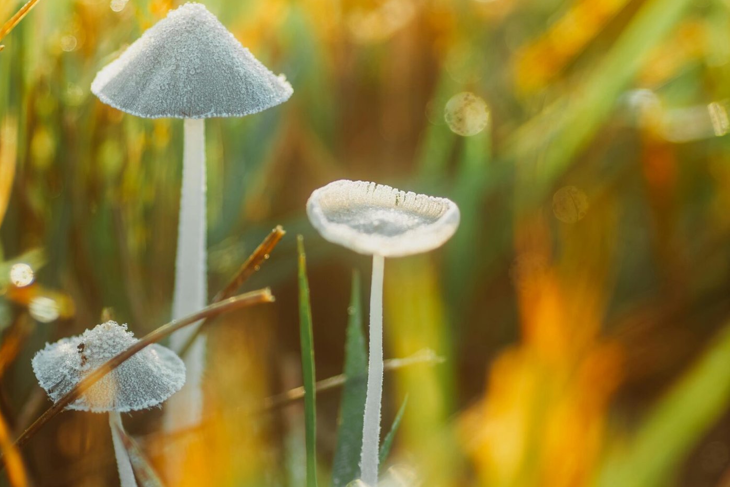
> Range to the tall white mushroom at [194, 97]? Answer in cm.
About 16.0 centimeters
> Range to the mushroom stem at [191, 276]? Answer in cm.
About 17.7 centimeters
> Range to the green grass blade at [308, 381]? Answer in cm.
About 16.5 centimeters
